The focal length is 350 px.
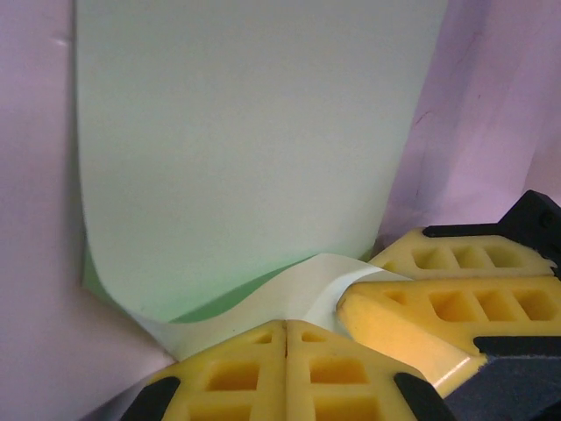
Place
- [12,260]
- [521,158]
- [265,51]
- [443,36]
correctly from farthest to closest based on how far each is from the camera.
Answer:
[521,158], [443,36], [265,51], [12,260]

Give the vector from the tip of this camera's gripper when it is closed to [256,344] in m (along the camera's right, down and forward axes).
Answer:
(-0.007, -0.005, -0.016)

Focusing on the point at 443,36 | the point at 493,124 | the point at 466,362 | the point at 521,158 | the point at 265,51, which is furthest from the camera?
the point at 521,158

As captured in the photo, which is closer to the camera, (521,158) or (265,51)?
(265,51)

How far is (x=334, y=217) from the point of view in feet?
0.322

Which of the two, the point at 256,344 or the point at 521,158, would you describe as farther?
the point at 521,158

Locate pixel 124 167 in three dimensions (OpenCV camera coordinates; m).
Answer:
(-0.023, -0.006, 0.050)

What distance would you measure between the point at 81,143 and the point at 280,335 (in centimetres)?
5.8

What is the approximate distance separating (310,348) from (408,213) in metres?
0.094

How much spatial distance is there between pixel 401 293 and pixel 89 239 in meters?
0.085

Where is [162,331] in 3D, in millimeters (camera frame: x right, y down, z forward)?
(-22, 22, 63)

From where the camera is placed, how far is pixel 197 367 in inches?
2.63

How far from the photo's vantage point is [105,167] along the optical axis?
0.158 feet

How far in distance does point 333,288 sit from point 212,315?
0.137ft

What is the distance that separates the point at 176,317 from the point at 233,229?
20mm

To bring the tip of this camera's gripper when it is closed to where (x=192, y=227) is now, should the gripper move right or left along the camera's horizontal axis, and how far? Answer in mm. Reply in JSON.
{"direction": "left", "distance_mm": 17}

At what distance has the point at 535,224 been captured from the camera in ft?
0.440

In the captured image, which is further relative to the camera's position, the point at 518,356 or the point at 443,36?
the point at 443,36

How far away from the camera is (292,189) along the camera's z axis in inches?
3.15

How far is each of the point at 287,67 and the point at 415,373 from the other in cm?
6.4

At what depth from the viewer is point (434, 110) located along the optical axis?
0.139 meters

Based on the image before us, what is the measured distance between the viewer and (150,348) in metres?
0.062

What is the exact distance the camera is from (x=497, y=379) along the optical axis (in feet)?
0.289

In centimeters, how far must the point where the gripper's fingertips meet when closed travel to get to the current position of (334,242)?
3.0

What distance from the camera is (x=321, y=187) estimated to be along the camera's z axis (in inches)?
3.50

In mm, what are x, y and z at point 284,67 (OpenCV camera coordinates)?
(1, -29, 69)

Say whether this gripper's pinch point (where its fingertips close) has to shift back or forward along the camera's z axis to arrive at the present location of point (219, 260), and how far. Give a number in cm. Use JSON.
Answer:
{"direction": "back", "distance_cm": 2.5}
